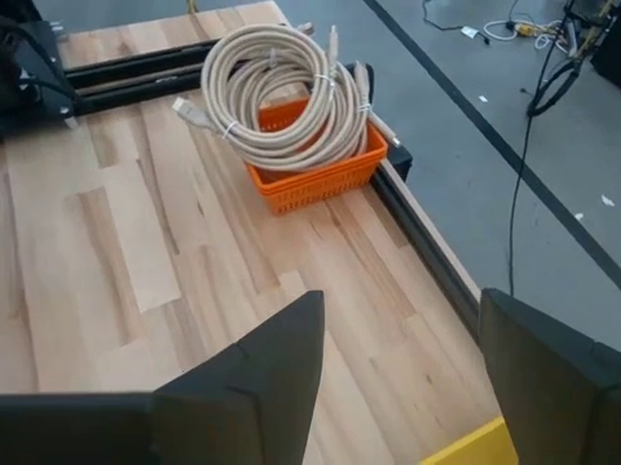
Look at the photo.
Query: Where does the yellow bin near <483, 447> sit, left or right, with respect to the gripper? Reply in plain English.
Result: To grasp the yellow bin near <483, 447>, the jaws have to slide right.
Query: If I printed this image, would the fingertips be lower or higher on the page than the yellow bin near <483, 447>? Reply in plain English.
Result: In the image, the fingertips appear higher than the yellow bin near <483, 447>.
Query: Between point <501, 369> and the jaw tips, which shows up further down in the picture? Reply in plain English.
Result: In the picture, point <501, 369> appears further down.
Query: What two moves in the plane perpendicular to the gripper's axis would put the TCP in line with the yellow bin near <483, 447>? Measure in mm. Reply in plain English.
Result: To center the yellow bin near <483, 447> on the tool axis, the gripper moves 81 mm to the right and 218 mm down.
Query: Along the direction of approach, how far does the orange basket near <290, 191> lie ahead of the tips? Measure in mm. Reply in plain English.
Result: The along-axis distance from the fingertips to the orange basket near <290, 191> works out to 349 mm.
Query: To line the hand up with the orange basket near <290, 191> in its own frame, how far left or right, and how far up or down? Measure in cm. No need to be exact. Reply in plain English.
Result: To center the orange basket near <290, 191> on the tool axis, the gripper moves 10 cm to the left and 6 cm down.
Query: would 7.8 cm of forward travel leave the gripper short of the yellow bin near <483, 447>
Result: yep
